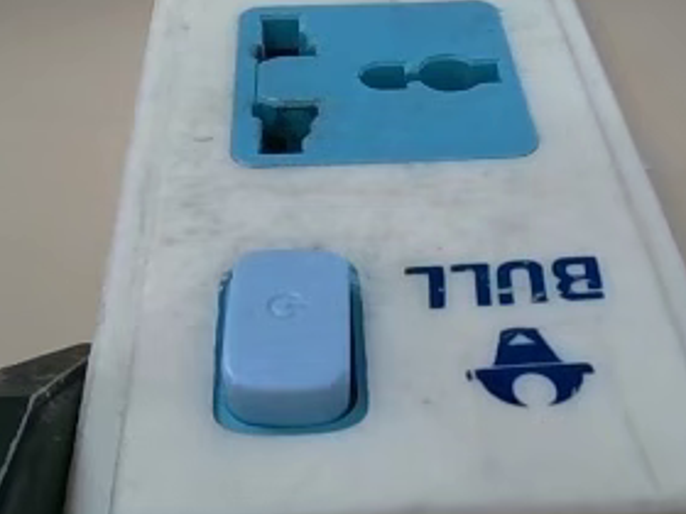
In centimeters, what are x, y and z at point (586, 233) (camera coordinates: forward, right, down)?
(8.9, 2.2, -0.2)

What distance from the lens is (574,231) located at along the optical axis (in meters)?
0.089

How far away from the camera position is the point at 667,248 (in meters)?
0.088

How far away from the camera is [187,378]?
0.077m

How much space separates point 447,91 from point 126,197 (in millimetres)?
41

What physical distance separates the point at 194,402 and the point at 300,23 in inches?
2.25

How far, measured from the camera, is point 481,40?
0.114 meters

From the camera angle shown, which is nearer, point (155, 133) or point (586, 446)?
point (586, 446)

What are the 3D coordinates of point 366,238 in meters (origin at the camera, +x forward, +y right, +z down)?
(0.089, 0.002, -0.002)

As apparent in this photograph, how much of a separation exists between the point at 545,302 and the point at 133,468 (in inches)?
1.45

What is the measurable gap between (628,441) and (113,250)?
0.049 metres

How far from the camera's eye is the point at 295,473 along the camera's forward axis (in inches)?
2.80

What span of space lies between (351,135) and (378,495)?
42 mm

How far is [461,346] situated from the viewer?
0.079 metres

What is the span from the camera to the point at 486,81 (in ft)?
0.370

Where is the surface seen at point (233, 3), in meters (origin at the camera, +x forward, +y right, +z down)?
(0.122, -0.014, -0.032)

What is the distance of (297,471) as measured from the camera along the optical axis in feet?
0.234

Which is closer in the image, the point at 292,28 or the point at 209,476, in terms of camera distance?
the point at 209,476

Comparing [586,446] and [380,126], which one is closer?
[586,446]

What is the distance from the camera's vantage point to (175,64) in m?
0.113
